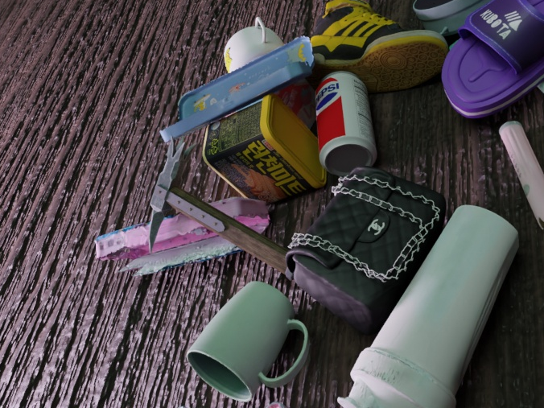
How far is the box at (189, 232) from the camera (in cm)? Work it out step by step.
Endpoints: (96, 258), (268, 207)
Physical span ≈ 22.9 cm
Apparent span = √((268 - 96)² + (258 - 207)²) = 179 px
Focal length ≈ 740 px
Distance from the camera = focal length × physical span / apparent span = 740 × 22.9 / 179 = 94.7 cm
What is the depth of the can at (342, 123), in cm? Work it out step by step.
Endpoints: (333, 72), (349, 173)
Physical span ≈ 13.0 cm
Apparent span = √((349 - 333)² + (173 - 72)²) = 102 px
Distance from the camera = focal length × physical span / apparent span = 740 × 13.0 / 102 = 94.3 cm
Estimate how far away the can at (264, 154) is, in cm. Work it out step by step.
Endpoints: (221, 178), (312, 132)
Physical span ≈ 12.9 cm
Apparent span = √((312 - 221)² + (178 - 132)²) = 102 px
Distance from the camera = focal length × physical span / apparent span = 740 × 12.9 / 102 = 93.6 cm
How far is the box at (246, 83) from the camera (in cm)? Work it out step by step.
Endpoints: (160, 133), (313, 56)
Physical span ≈ 22.0 cm
Apparent span = √((313 - 160)² + (133 - 56)²) = 171 px
Distance from the camera = focal length × physical span / apparent span = 740 × 22.0 / 171 = 95.2 cm
